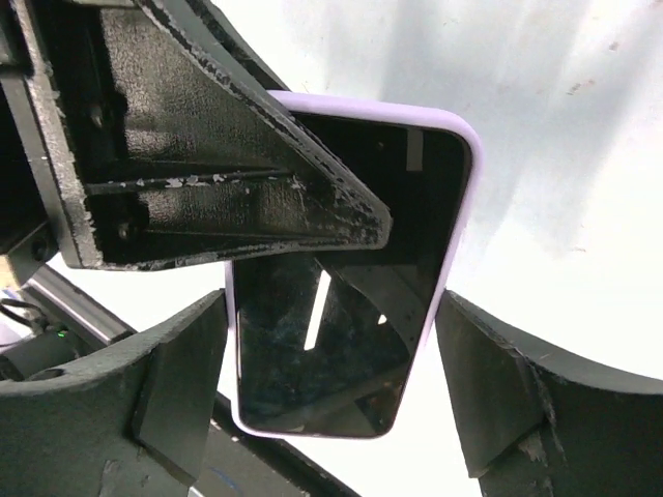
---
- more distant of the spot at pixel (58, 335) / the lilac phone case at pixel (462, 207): The spot at pixel (58, 335).
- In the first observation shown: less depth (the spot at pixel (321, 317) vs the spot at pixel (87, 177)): The spot at pixel (87, 177).
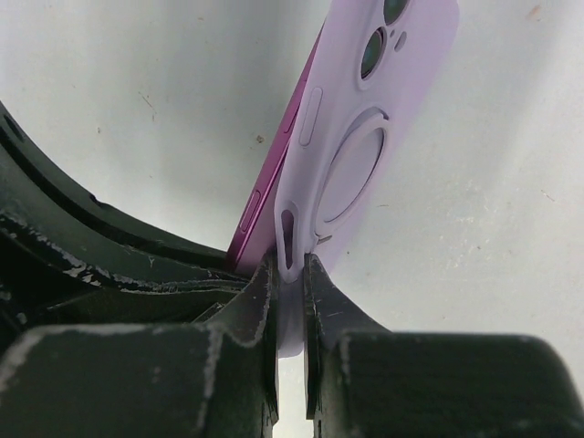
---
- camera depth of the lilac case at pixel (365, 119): 14 centimetres.
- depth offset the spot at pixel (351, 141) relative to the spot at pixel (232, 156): -6 centimetres.
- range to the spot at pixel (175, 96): 20 centimetres.
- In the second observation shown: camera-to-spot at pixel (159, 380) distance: 3 centimetres.
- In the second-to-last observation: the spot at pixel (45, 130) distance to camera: 9 centimetres.
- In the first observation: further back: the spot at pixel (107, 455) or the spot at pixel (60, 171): The spot at pixel (60, 171).
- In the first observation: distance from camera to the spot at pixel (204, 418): 12 centimetres.
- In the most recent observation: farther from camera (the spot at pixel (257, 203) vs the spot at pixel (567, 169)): The spot at pixel (567, 169).
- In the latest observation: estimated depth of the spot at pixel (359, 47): 11 centimetres.
